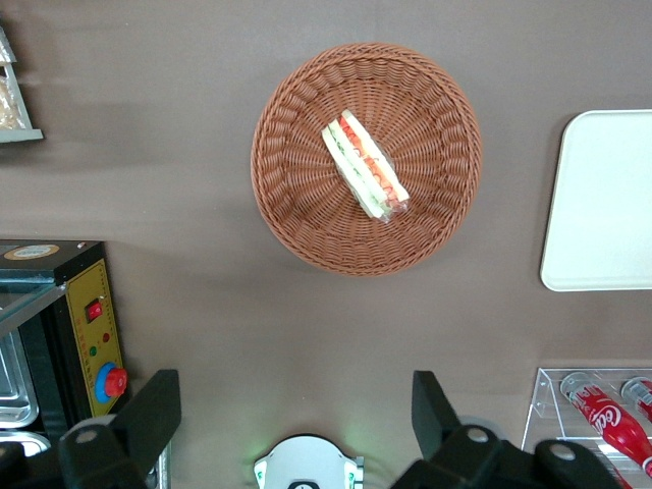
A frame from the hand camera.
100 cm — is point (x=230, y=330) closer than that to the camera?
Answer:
yes
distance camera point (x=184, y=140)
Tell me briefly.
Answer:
Looks like 54.0 cm.
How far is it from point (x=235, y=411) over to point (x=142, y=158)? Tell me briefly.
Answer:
Roughly 44.4 cm in a straight line.
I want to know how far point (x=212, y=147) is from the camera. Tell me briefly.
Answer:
Point (x=212, y=147) sits about 54.3 cm away.
